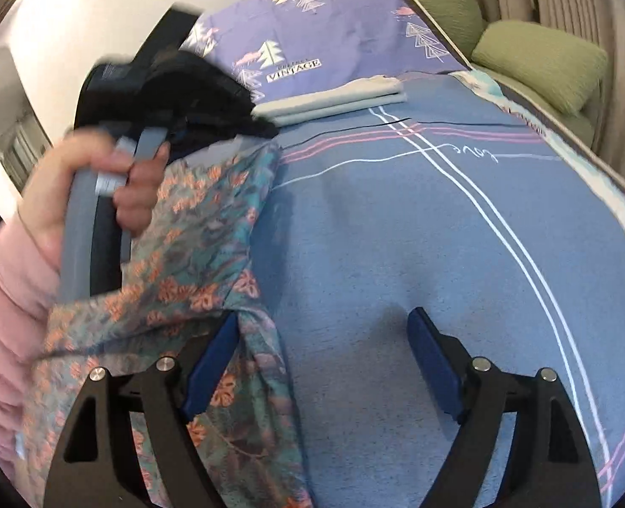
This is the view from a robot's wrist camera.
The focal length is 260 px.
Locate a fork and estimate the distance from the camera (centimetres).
I can't find the fork in this picture.
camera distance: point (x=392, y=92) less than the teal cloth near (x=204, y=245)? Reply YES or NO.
NO
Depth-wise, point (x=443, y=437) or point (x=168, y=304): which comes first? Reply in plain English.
Should be point (x=443, y=437).
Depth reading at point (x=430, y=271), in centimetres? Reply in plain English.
About 12.7 centimeters from the camera.
